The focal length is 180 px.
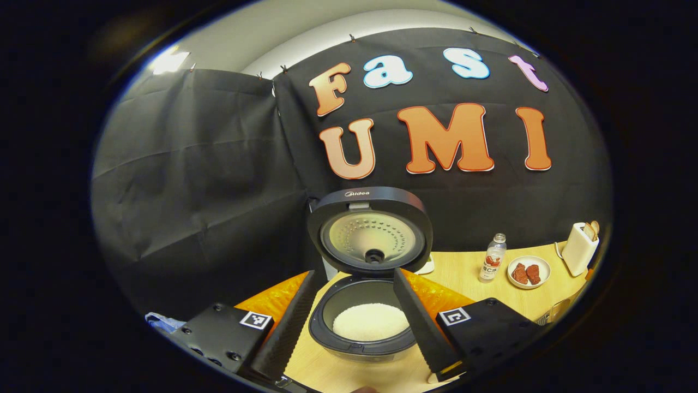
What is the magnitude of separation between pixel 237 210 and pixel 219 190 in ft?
0.44

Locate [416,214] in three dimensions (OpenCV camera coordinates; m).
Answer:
(0.099, 0.027, 0.242)

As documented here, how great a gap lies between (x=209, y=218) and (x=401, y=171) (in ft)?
2.79

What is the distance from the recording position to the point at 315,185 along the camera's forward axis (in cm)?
106.8

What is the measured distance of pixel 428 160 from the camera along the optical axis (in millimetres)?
645

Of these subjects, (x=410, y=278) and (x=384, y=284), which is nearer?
(x=410, y=278)

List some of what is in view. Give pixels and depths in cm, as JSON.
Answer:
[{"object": "table", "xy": [463, 273], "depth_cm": 46.8}, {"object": "rice cooker", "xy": [364, 322], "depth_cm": 33.3}]

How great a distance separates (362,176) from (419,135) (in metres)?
0.35

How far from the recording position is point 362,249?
1.162 feet

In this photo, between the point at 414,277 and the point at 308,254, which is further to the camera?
the point at 308,254

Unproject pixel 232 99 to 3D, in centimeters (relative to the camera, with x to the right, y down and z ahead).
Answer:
(-65.6, -62.5, 66.0)

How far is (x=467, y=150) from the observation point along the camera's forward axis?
1.793 feet

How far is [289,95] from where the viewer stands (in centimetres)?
93.3

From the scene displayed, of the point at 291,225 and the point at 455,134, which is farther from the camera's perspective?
the point at 291,225

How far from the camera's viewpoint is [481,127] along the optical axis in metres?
0.49

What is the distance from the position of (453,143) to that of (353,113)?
19.51 inches

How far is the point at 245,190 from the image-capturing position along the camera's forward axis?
73.2cm

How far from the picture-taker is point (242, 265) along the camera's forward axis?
2.107 ft
